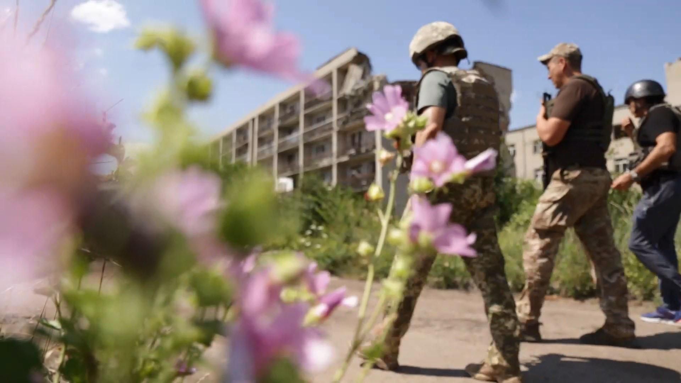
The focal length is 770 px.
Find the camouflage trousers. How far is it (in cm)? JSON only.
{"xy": [479, 270], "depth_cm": 375.6}
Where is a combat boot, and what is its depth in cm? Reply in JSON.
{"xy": [609, 339], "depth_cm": 458.5}
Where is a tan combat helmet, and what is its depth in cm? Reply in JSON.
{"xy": [435, 39], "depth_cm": 385.0}
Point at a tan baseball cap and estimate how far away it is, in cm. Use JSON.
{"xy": [561, 52], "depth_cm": 464.7}
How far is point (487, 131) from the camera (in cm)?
390.2
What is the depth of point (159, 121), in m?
1.654
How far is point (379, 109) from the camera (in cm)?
224.3
